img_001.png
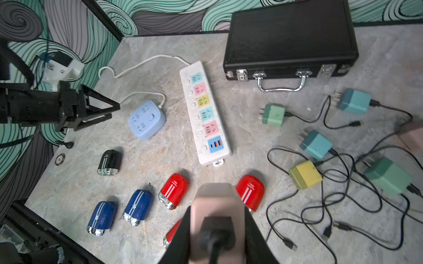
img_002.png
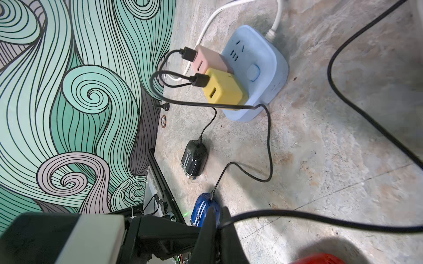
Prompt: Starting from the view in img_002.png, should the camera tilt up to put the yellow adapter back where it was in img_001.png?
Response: yes

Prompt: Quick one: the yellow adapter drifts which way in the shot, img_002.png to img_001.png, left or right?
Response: right

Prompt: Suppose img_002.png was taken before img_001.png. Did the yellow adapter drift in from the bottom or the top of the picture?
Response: the top

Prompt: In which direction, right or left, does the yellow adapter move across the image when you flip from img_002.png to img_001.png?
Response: right

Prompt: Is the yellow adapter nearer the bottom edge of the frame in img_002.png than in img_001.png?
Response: no

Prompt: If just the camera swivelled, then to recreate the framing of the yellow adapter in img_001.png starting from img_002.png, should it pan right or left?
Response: left

